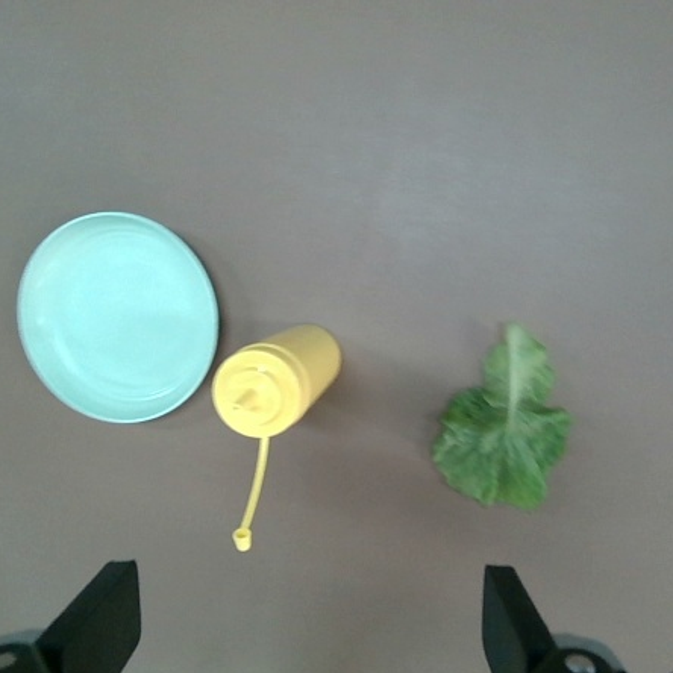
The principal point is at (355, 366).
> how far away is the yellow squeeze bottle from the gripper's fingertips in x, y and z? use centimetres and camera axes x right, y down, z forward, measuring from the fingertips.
-4.8, -4.6, 22.3
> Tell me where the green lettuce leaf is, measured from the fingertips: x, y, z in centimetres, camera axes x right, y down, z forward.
14.1, 0.6, 36.2
